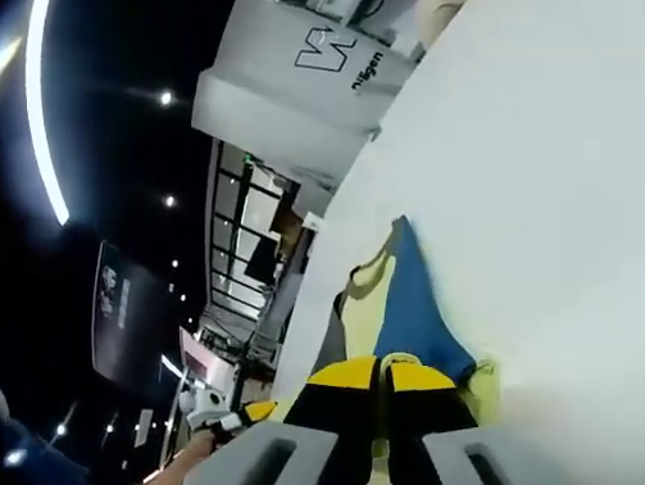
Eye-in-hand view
Can you tell me whether the spot at column 262, row 272 or the spot at column 222, row 155 is closer to the camera?
Answer:
The spot at column 262, row 272.
distance camera the spot at column 448, row 84
In m, please.
Answer:
0.366 m.
Depth reading at the spot at column 561, row 208 in m?
Answer:
0.104 m.
Can you tell how far the spot at column 239, row 416 is from the camera in m?
Answer:
0.349 m.
Please determine how far apart the spot at column 469, row 153 and the spot at column 262, row 272 are. In m, please.
Answer:
3.111 m.
which is nearer, the spot at column 493, row 140 or the spot at column 469, row 153
Answer:
The spot at column 493, row 140.
Between the spot at column 222, row 155 and the spot at column 448, row 84, what's the distance in m?
Answer:
4.219 m.
How much distance lies between the spot at column 493, row 140 and the spot at column 239, row 416, point to point in m?
Answer:
0.491 m.
